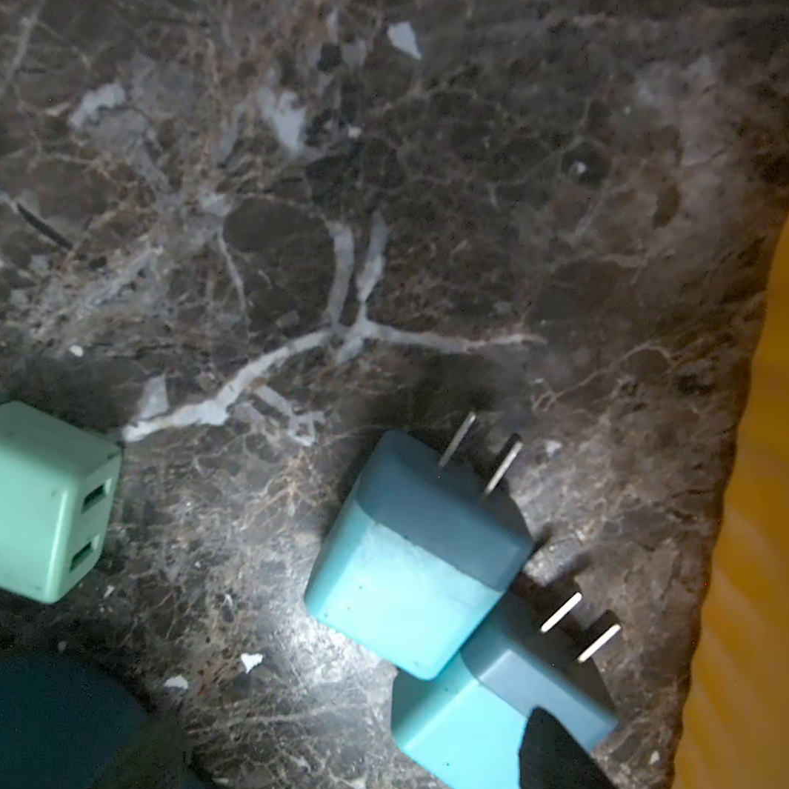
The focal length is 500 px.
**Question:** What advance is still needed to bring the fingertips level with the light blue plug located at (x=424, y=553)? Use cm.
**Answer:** 3 cm

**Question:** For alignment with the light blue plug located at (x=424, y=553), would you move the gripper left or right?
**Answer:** right

